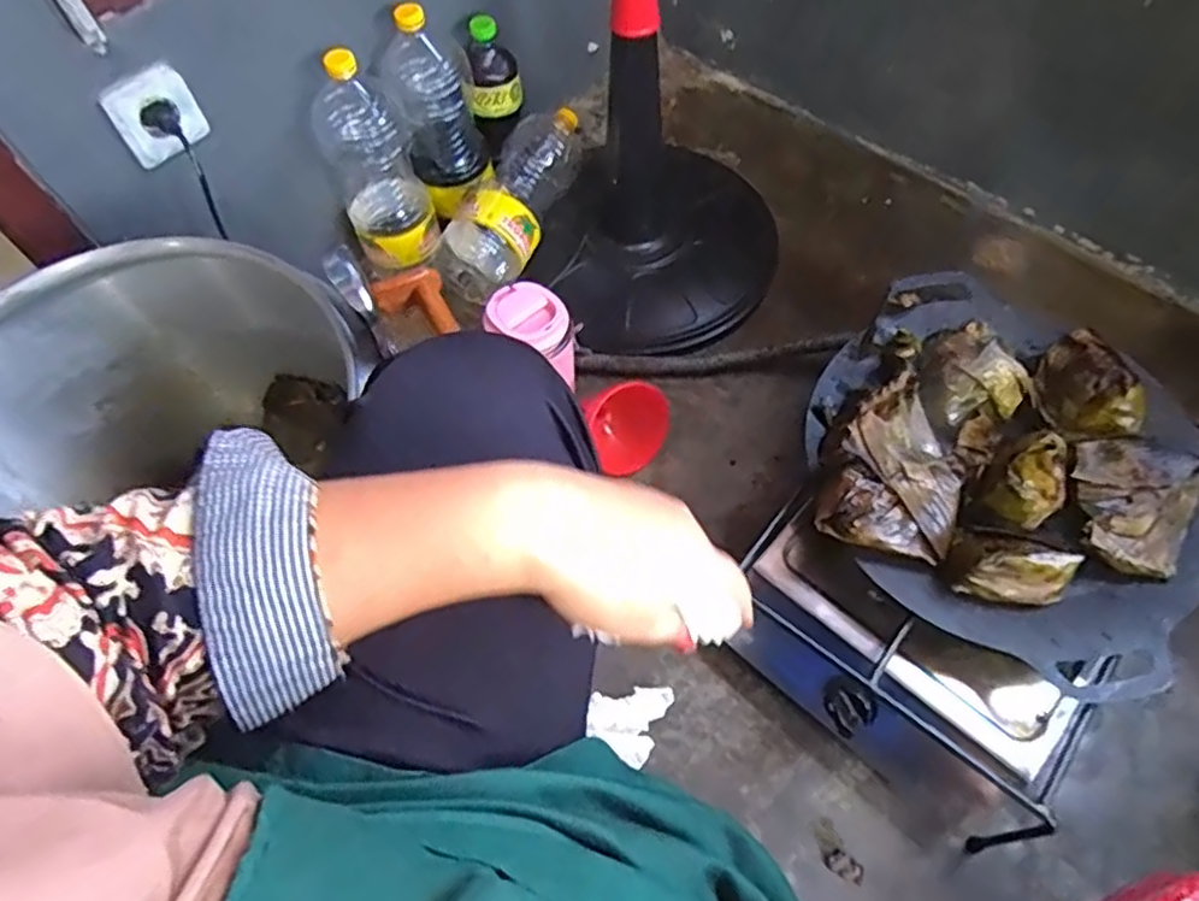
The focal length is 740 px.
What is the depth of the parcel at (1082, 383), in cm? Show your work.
Edge pixels: (1032, 386), (1143, 386)
True size ≈ 10.3 cm
Size in the image = 1143 - 1032 = 111 px
Distance from the camera = focal length * true size / size in the image = 740 * 10.3 / 111 = 68.7 cm
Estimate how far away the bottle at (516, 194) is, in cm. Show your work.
Edge pixels: (575, 112), (452, 291)
True size ≈ 28.5 cm
Size in the image = sqrt((575 - 452)^2 + (291 - 112)^2) = 217 px
Distance from the camera = focal length * true size / size in the image = 740 * 28.5 / 217 = 97.2 cm
